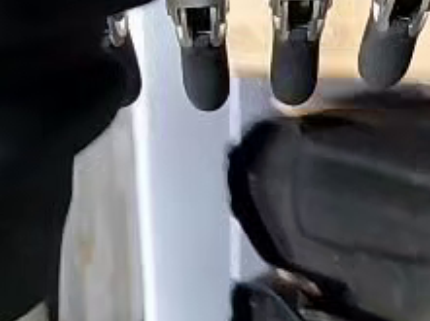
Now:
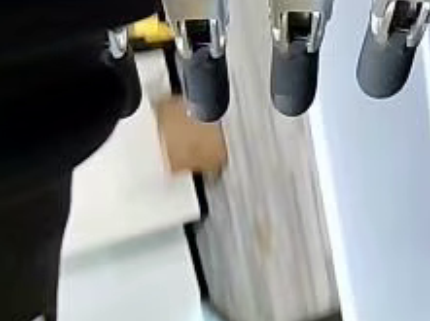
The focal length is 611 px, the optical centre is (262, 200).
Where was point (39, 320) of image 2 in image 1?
on the gripper
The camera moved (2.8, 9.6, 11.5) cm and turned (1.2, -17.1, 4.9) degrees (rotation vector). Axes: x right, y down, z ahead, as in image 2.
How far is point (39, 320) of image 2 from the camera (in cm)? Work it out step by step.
In image 1: it moves with the camera, so can't triangulate
Depth by eye ≈ 7.4 cm
